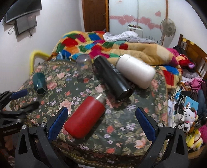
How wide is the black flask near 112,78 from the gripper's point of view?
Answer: Approx. 6.0cm.
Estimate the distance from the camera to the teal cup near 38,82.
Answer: Approx. 26.0cm.
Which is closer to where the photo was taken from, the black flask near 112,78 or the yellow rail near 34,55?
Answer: The black flask.
